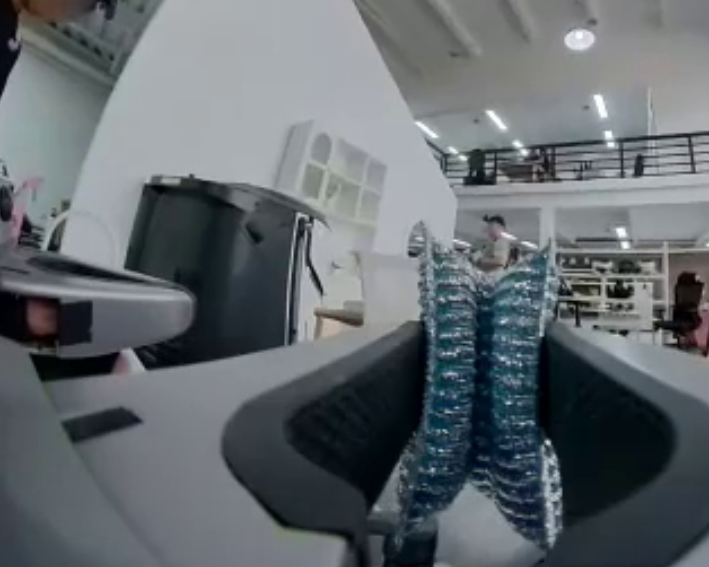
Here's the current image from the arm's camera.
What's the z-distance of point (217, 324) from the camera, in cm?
Its depth is about 112.5 cm.
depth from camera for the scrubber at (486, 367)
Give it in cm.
Estimated at 9.5 cm.
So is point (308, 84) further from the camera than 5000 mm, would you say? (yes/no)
no
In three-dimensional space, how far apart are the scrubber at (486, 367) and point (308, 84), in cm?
The distance is about 271.0 cm.
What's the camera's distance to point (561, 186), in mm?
4033 mm from the camera.
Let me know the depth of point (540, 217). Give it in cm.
About 443.7 cm from the camera.
